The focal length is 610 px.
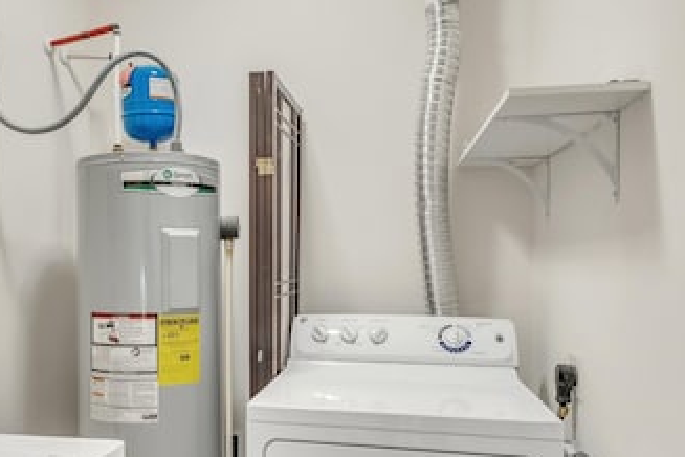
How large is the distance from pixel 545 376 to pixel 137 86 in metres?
1.68

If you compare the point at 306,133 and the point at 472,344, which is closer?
the point at 472,344

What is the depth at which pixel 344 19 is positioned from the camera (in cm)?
252

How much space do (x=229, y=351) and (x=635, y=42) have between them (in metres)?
1.71

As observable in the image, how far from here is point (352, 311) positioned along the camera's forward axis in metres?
2.42

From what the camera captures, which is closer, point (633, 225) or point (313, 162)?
point (633, 225)

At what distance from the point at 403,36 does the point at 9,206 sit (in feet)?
5.24

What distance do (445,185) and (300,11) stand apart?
3.09ft

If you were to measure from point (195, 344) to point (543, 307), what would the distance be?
1.23 meters

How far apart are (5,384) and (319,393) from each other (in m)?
1.01

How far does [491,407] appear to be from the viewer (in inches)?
61.9

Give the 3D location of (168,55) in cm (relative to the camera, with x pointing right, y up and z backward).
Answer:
(-75, 73, -255)

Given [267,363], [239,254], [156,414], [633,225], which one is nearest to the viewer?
[633,225]

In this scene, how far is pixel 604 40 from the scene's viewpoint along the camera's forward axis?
5.39ft

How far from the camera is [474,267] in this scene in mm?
2421

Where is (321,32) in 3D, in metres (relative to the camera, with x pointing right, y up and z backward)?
(-0.10, 0.78, -2.52)

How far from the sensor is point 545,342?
2191 millimetres

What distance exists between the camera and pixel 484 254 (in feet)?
7.95

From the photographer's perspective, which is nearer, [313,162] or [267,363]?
[267,363]

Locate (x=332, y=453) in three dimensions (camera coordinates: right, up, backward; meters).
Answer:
(-0.03, -0.56, -1.47)

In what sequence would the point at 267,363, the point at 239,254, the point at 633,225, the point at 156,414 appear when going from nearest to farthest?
1. the point at 633,225
2. the point at 156,414
3. the point at 267,363
4. the point at 239,254

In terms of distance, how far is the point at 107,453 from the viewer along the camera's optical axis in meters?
1.00

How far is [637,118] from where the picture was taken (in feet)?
4.63
